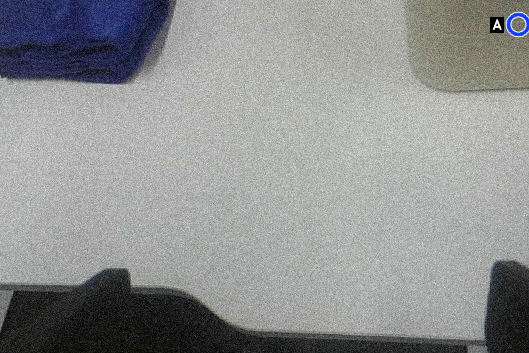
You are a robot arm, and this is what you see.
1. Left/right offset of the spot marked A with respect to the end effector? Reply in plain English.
Estimate: 127 mm right.
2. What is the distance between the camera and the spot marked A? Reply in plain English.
It's 308 mm away.
